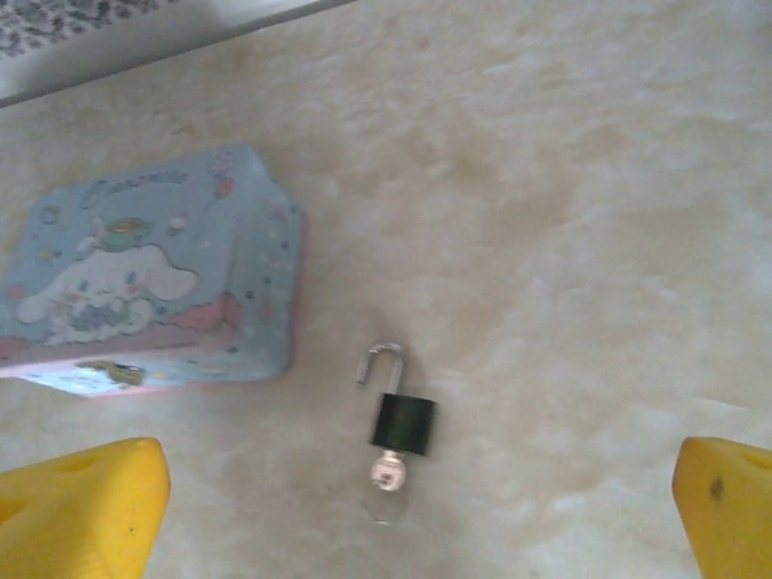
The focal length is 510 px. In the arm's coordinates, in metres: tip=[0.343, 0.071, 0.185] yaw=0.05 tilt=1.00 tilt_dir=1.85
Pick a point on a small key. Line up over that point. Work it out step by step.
Small key: at (384, 476)
Going straight down, the gripper lands at: (551, 511)
Offset right in the image ~ -0.082 m
Offset up in the image ~ 0.018 m
Image right, in the arm's axes = (cos(yaw), sin(yaw)) = (cos(0.05), sin(0.05)) = (0.999, 0.050)
Image up, in the arm's axes = (-sin(yaw), cos(yaw)) = (-0.050, 0.999)
Move = offset right * image right + offset up * image up = -0.082 * (0.999, 0.050) + 0.018 * (-0.050, 0.999) = (-0.083, 0.014) m
Goal = tip + move = (0.343, 0.071) + (-0.083, 0.014) = (0.260, 0.085) m
Length of the move = sqrt((-0.083)**2 + 0.014**2) = 0.084 m
Lined up before the move (within 0.02 m)? 0.084 >= 0.02, so no
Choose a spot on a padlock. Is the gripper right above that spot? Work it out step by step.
Padlock: at (402, 424)
Going straight down, the gripper lands at: (551, 511)
Offset right in the image ~ -0.068 m
Offset up in the image ~ 0.041 m
Image right, in the arm's axes = (cos(yaw), sin(yaw)) = (cos(0.05), sin(0.05)) = (0.999, 0.050)
Image up, in the arm's axes = (-sin(yaw), cos(yaw)) = (-0.050, 0.999)
Move = offset right * image right + offset up * image up = -0.068 * (0.999, 0.050) + 0.041 * (-0.050, 0.999) = (-0.070, 0.038) m
Goal = tip + move = (0.343, 0.071) + (-0.070, 0.038) = (0.273, 0.109) m
Length of the move = sqrt((-0.070)**2 + 0.038**2) = 0.080 m
Lined up (within 0.02 m)? 0.080 >= 0.02, so no
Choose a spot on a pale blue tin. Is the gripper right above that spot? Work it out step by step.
Pale blue tin: at (143, 272)
Going straight down, the gripper lands at: (551, 511)
Offset right in the image ~ -0.198 m
Offset up in the image ~ 0.119 m
Image right, in the arm's axes = (cos(yaw), sin(yaw)) = (cos(0.05), sin(0.05)) = (0.999, 0.050)
Image up, in the arm's axes = (-sin(yaw), cos(yaw)) = (-0.050, 0.999)
Move = offset right * image right + offset up * image up = -0.198 * (0.999, 0.050) + 0.119 * (-0.050, 0.999) = (-0.204, 0.109) m
Goal = tip + move = (0.343, 0.071) + (-0.204, 0.109) = (0.139, 0.180) m
Length of the move = sqrt((-0.204)**2 + 0.109**2) = 0.231 m
Lined up (within 0.02 m)? 0.231 >= 0.02, so no
